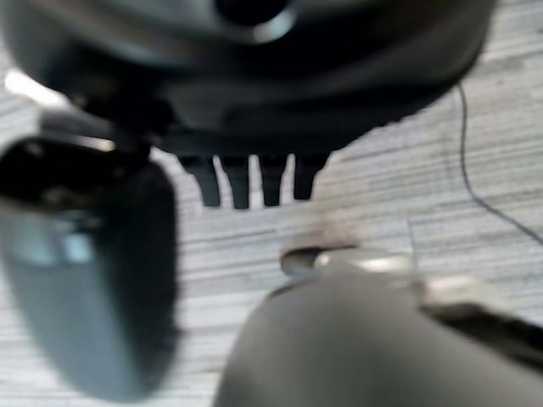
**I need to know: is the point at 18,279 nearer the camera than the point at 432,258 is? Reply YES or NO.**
YES.

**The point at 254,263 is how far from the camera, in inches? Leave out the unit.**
25.3

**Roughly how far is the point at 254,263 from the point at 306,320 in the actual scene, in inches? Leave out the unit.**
19.9

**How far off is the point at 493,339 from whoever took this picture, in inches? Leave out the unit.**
4.3

